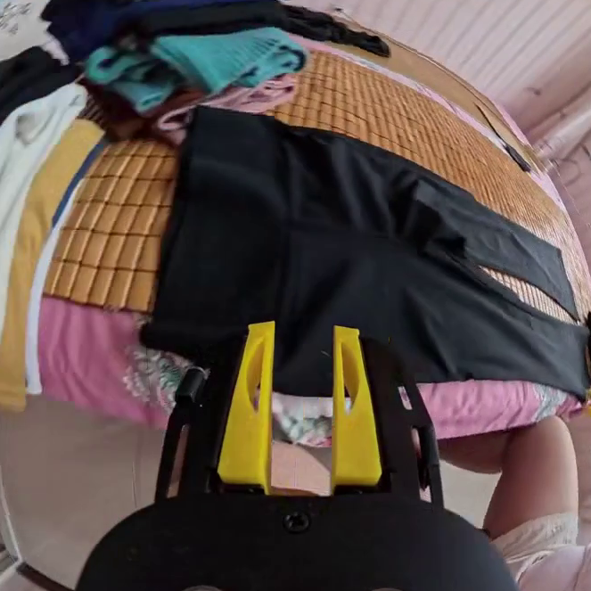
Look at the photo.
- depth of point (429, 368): 371 millimetres
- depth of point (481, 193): 632 millimetres
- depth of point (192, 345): 288 millimetres
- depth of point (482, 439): 563 millimetres
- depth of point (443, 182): 556 millimetres
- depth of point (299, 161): 426 millimetres
